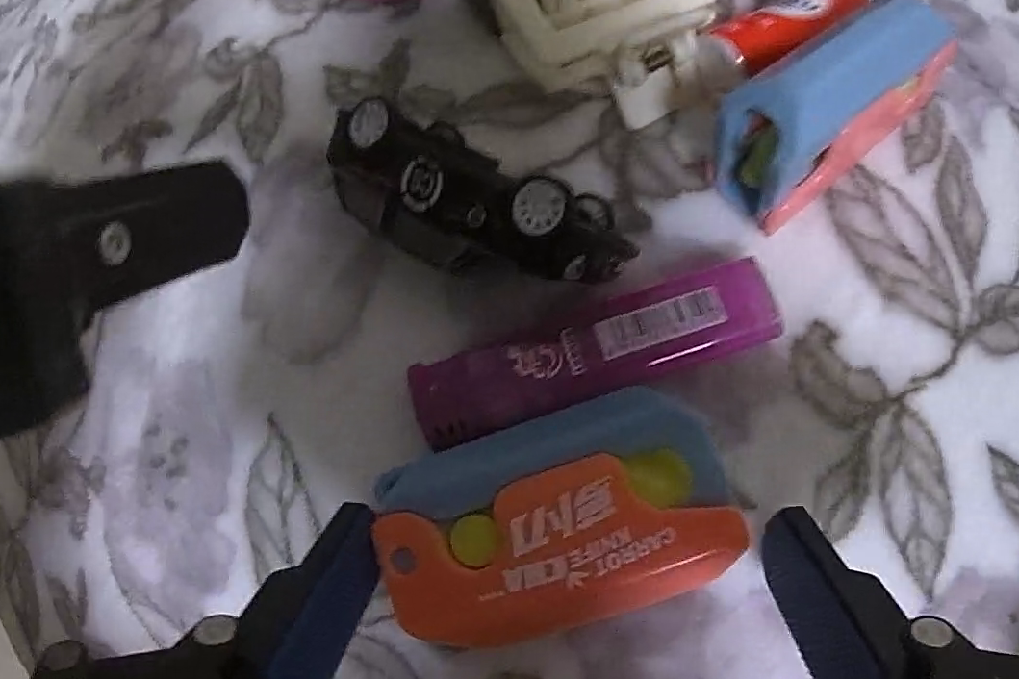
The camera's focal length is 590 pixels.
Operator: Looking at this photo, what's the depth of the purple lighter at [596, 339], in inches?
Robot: 4.7 in
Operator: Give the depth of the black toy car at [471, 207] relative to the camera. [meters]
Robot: 0.110 m
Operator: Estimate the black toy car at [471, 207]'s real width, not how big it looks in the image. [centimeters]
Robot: 2.4 cm
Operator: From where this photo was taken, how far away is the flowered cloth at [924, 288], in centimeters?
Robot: 12.5 cm
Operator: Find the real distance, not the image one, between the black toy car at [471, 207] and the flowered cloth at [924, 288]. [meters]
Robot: 0.107 m
